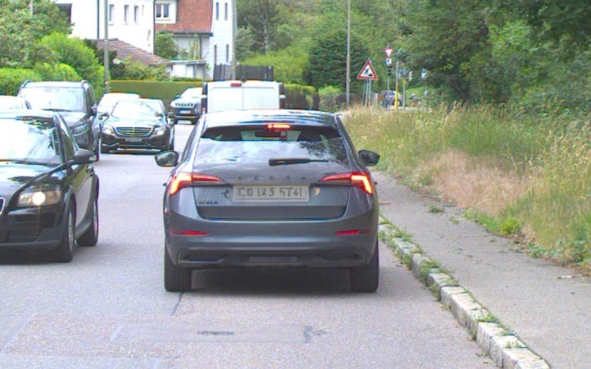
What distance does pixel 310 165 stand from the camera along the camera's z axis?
18180 millimetres

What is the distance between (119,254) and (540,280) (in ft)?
20.3

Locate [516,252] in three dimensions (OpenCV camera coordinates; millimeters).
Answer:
(2143, 654, 23453)

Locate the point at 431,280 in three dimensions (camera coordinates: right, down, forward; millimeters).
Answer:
(1203, 838, 21280)

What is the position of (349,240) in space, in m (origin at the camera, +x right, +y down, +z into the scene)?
(0.40, 0.42, 18.08)

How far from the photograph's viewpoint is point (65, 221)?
2190cm

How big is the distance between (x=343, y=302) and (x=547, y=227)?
7.28 m

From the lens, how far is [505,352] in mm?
14672

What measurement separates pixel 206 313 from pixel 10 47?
6136 centimetres

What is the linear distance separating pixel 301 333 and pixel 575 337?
82.2 inches

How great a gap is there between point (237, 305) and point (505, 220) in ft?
33.3

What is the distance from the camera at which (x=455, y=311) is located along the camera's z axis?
18.1 metres

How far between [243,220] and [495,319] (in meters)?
2.76

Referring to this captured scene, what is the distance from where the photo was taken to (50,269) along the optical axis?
864 inches

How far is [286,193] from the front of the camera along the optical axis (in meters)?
18.0

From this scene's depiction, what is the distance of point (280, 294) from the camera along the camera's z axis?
64.1 feet

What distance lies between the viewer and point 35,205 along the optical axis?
2187 centimetres

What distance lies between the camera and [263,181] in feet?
59.3
